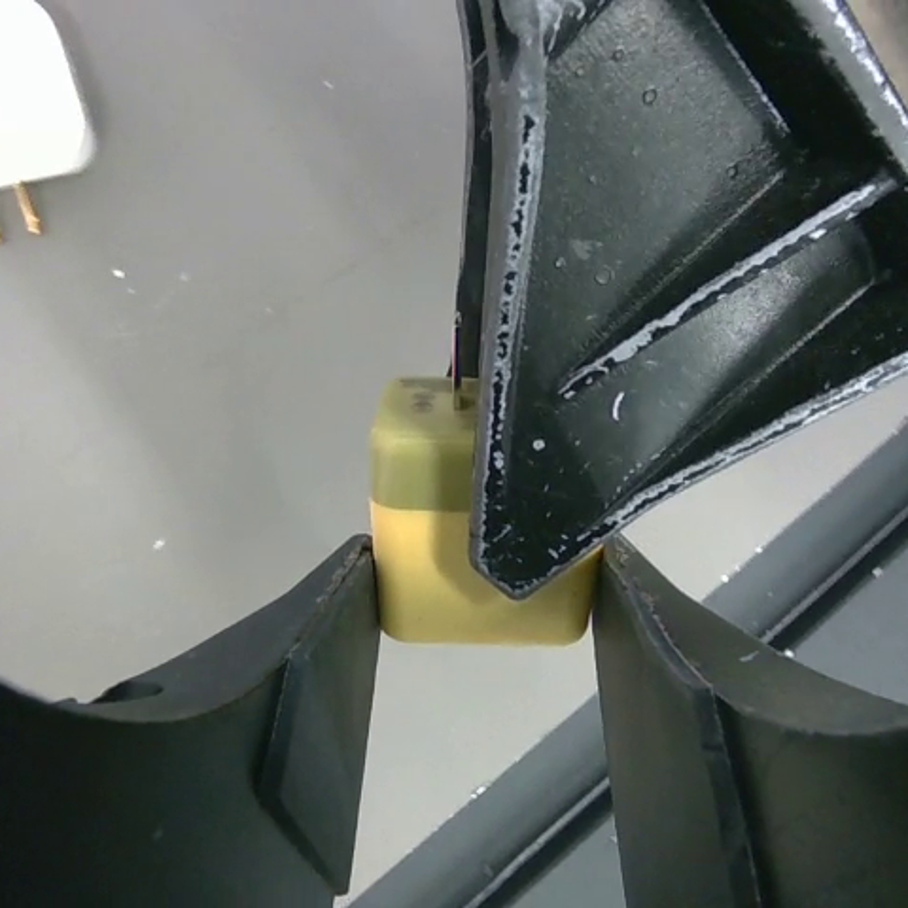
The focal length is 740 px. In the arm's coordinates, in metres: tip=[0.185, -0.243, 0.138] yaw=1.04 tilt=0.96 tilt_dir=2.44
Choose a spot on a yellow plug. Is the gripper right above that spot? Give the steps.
Yellow plug: at (436, 600)
Spot straight below the gripper: (413, 531)
Error right in the image ≈ -0.012 m (as if seen from straight overhead; perspective puts the point's pixel right of the landing spot)
Error up in the image ≈ -0.008 m
Image right, in the arm's axes = (cos(yaw), sin(yaw)) = (cos(1.04), sin(1.04)) = (0.506, 0.862)
Image up, in the arm's axes = (-sin(yaw), cos(yaw)) = (-0.862, 0.506)
Move = error right · image right + error up · image up = -0.012 · (0.506, 0.862) + (-0.008) · (-0.862, 0.506) = (0.001, -0.014) m
Goal = tip + move = (0.185, -0.243) + (0.001, -0.014) = (0.186, -0.257) m
Length of the move = √(0.001² + (-0.014)²) = 0.014 m
Lined up (within 0.02 m)? 0.014 < 0.02, so yes
